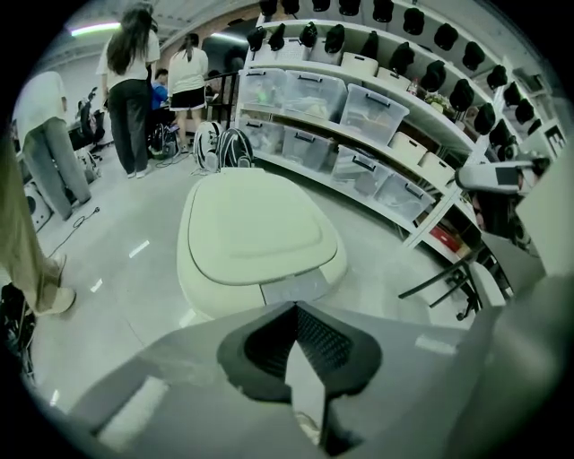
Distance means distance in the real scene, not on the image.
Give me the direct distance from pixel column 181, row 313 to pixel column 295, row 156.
Approx. 130.4 cm
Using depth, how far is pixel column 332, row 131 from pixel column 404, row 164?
Approx. 60.0 cm
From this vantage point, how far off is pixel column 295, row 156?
Approx. 110.0 cm
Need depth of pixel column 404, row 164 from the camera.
Approx. 71.6 cm
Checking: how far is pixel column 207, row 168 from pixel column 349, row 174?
Approx. 119.1 cm
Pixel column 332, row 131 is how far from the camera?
Approx. 91.2 cm
